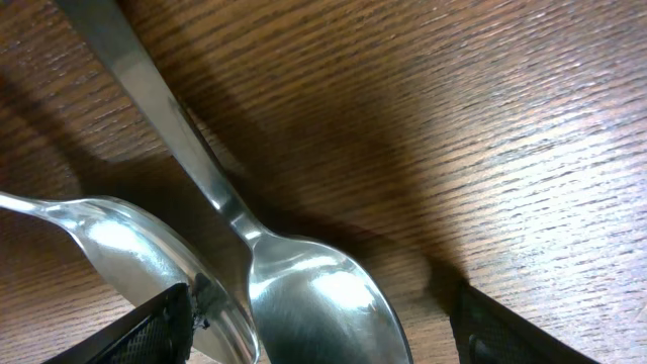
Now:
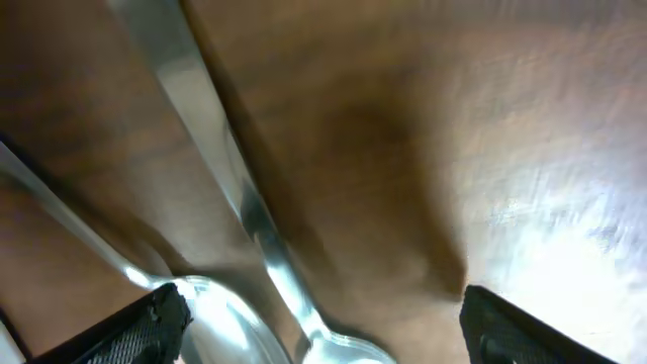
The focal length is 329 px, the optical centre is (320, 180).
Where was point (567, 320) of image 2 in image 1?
[568, 174]
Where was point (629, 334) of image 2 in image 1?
[645, 181]
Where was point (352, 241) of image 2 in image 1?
[283, 102]
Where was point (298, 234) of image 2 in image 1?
[214, 103]
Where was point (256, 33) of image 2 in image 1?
out of view
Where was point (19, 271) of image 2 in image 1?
out of view
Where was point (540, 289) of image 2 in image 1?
[532, 136]
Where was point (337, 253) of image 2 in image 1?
[267, 123]
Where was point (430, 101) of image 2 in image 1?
out of view
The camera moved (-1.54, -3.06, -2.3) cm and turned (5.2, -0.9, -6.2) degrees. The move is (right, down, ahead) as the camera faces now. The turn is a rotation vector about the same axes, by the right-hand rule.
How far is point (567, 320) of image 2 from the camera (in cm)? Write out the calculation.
In image 1: (568, 174)
Lens distortion: small
Without the rotation = (568, 174) rotated by (-5.2, 0.9, 6.2) degrees = (575, 232)
Shift in y = 232 - 320 = -88 px
Pixels from centre = 232 - 180 = 52 px
Depth = (focal length × move down - pixels from centre × move ahead) / shift = (329 × (-3.06) - 52 × (-2.3)) / (-88) = (-1006.74 - (-119.6)) / (-88) = -887.14 / (-88) = 10.1 cm
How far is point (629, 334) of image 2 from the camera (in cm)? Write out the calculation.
In image 1: (645, 181)
Lens distortion: small
Without the rotation = (645, 181) rotated by (-5.2, 0.9, 6.2) degrees = (655, 248)
Shift in y = 248 - 334 = -86 px
Pixels from centre = 248 - 180 = 68 px
Depth = (focal length × move down - pixels from centre × move ahead) / shift = (329 × (-3.06) - 68 × (-2.3)) / (-86) = (-1006.74 - (-156.4)) / (-86) = -850.34 / (-86) = 9.9 cm
